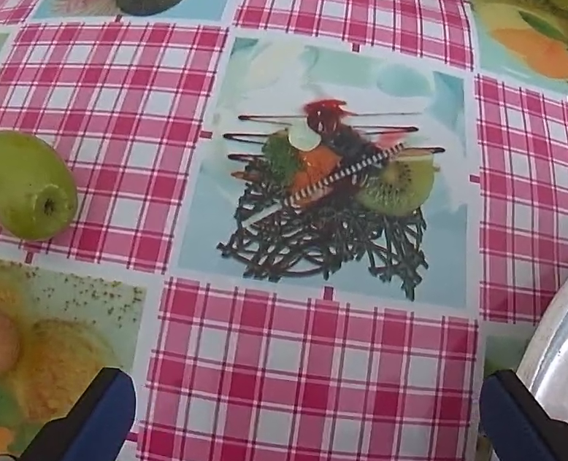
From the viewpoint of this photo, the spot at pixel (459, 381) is 16 centimeters away.
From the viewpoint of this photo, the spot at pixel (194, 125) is 19 centimeters away.
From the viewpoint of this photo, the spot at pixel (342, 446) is 15 centimeters away.
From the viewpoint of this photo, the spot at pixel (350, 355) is 16 centimeters away.
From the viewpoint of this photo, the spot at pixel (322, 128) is 19 centimeters away.
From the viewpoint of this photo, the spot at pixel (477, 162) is 19 centimeters away.
